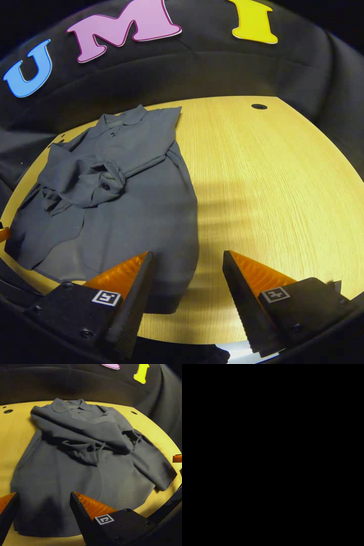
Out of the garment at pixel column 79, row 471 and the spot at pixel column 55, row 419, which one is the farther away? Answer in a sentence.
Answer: The spot at pixel column 55, row 419 is the farther one.
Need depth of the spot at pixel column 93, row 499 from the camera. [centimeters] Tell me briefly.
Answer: Estimated at 12.6cm.
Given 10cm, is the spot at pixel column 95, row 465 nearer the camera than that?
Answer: No.
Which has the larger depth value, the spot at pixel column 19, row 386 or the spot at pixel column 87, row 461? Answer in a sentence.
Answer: My answer is the spot at pixel column 19, row 386.
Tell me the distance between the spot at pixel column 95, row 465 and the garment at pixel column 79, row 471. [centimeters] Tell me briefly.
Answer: About 4.1cm, straight-line.
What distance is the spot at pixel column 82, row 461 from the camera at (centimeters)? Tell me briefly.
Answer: About 24.5cm from the camera.
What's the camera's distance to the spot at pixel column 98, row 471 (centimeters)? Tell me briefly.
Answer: Approximately 23.6cm.
